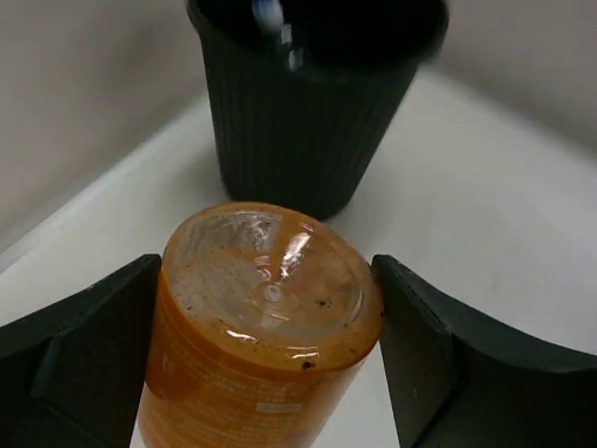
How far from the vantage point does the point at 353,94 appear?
363 mm

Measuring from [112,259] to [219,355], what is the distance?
471 millimetres

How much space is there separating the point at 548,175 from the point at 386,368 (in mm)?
655

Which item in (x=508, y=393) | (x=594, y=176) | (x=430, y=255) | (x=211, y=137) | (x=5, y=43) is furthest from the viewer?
(x=594, y=176)

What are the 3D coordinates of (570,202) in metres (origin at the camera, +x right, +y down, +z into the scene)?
(0.389, -0.031, 0.658)

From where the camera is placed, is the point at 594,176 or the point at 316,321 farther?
the point at 594,176

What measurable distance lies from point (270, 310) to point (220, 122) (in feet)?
1.21

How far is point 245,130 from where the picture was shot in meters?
0.43

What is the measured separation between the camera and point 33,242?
0.53 meters

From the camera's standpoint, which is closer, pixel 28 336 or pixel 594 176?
pixel 28 336

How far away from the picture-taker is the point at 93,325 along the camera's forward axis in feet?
0.30

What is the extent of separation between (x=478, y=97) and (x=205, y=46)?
535 mm

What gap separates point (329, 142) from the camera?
423 mm

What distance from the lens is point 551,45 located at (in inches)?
27.44

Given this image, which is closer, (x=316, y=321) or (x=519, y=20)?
(x=316, y=321)

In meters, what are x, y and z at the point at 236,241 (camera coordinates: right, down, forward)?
(-0.018, 0.005, 0.136)

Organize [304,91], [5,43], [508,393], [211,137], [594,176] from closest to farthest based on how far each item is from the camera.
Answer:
[508,393] → [304,91] → [5,43] → [211,137] → [594,176]

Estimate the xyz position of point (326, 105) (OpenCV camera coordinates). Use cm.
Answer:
(2.3, -9.6, 37.1)

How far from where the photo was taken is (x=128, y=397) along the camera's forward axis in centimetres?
11.3

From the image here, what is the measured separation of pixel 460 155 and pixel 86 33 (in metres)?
0.52

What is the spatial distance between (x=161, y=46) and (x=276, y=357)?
0.57 meters

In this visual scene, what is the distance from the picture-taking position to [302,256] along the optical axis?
141mm

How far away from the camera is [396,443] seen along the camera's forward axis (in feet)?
1.53
